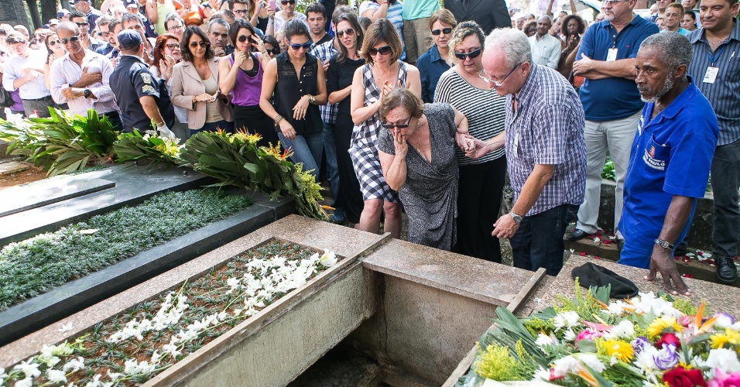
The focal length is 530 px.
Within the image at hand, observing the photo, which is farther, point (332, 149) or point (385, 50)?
point (332, 149)

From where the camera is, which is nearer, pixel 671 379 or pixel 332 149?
pixel 671 379

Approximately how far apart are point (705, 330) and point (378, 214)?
2.72 metres

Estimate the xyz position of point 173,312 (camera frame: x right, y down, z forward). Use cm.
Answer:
(-101, 61, 274)

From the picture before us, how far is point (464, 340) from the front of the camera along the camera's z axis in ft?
10.5

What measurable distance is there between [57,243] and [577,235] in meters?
4.23

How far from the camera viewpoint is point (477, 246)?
4.23 meters

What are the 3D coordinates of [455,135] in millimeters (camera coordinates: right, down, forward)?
(611, -417, 3783)

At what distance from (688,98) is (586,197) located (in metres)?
2.32

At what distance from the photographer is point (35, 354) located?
2414 mm

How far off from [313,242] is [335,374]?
0.94m

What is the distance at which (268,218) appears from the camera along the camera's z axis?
401 centimetres

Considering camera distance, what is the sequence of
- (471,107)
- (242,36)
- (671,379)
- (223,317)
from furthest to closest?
(242,36) → (471,107) → (223,317) → (671,379)

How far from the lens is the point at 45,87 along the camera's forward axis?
307 inches

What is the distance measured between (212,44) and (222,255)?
3567 mm

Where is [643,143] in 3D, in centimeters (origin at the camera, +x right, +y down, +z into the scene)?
(152, -28, 294)

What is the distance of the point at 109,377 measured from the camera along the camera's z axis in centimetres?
227

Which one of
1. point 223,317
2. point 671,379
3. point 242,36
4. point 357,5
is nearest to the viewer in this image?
point 671,379

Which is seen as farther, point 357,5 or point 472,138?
point 357,5

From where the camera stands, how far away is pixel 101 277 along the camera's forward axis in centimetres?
300

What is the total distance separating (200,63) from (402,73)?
2678mm

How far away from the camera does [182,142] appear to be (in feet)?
21.0

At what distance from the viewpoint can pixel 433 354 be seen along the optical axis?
11.1 feet
